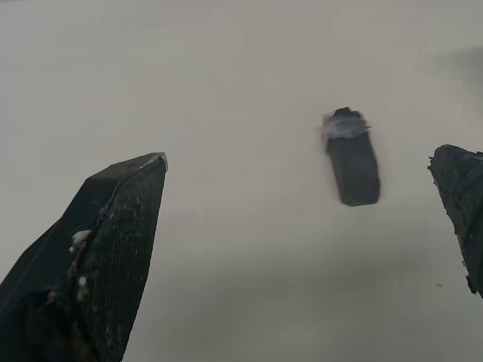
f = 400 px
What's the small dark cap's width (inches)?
0.7 inches
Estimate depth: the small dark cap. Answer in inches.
6.2 inches
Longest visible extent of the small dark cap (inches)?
1.7 inches
